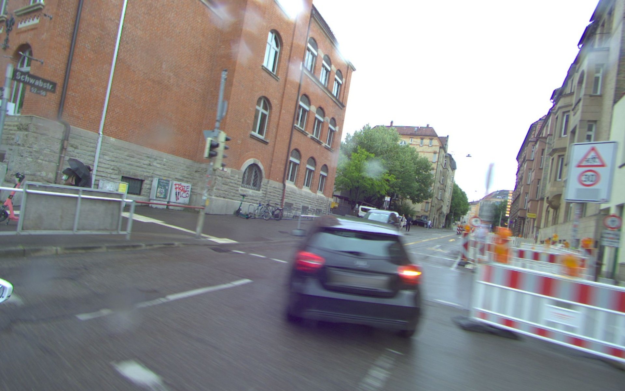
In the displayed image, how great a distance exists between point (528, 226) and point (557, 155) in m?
20.2

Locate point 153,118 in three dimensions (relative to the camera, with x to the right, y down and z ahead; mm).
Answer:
(-7953, -4081, 15917)

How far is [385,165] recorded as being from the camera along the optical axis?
147 feet

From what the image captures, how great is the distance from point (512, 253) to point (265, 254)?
8.06 m

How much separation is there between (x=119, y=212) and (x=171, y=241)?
1.43 m

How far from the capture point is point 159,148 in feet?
53.9

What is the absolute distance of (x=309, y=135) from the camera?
25723 mm

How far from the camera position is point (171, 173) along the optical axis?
1713cm

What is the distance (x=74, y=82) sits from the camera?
12797 millimetres

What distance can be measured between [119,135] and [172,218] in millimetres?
4505

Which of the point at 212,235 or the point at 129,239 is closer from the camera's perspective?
the point at 129,239

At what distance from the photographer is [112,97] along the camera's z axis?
14.1m

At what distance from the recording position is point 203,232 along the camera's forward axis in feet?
37.8

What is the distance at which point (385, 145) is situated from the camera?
46.9 metres

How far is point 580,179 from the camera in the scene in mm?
11015

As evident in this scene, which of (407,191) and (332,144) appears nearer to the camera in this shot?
(332,144)

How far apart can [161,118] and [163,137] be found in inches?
36.1

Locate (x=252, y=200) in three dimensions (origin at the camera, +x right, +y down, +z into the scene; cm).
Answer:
(-398, -21, 2074)

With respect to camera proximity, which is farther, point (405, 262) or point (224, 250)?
point (224, 250)

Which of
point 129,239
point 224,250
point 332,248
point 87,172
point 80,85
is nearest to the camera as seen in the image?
point 332,248

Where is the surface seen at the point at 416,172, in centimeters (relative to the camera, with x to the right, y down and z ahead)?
(1657, -499, 5180)

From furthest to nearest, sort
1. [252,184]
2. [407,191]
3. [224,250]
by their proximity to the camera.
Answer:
[407,191] → [252,184] → [224,250]

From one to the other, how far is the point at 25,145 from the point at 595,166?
19.9m
